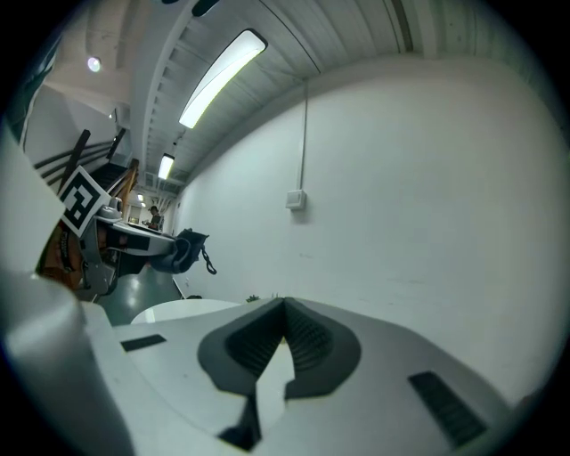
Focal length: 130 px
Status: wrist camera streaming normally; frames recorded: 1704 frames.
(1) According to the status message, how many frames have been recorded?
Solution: 1704 frames
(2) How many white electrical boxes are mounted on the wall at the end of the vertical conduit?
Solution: There is one white box at the end of the conduit.
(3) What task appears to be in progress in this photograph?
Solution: No specific task is evident, as the gripper is not clearly handling any object.
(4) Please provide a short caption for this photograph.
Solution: Gripper's view of a white-walled corridor
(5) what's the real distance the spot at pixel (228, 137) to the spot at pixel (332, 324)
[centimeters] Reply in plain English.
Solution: It comes to 216.6 cm.
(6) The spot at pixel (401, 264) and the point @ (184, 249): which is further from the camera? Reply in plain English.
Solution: That's the spot at pixel (401, 264).
